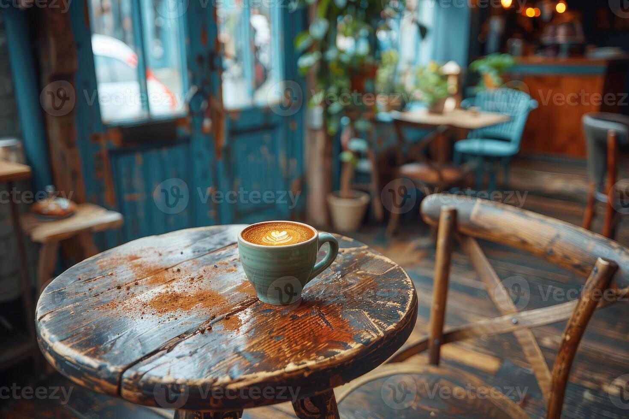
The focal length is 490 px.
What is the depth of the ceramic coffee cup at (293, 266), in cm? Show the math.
Opposite edges: (238, 248), (338, 248)
Physical span ≈ 16.7 cm
Apparent span = 338 − 238 = 100 px
Distance from the camera = focal length × physical span / apparent span = 490 × 16.7 / 100 = 81.8 cm
